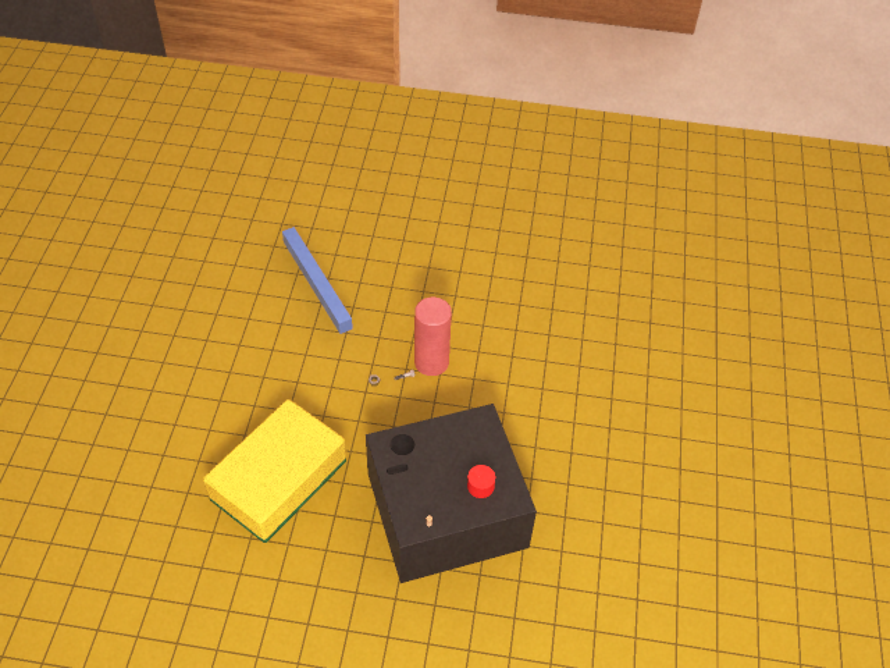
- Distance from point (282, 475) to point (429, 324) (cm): 18.7
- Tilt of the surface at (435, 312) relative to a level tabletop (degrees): 0
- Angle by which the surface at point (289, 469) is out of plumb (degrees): 90
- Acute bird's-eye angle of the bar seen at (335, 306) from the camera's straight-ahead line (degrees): 31
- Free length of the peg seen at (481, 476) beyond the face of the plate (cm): 1.5
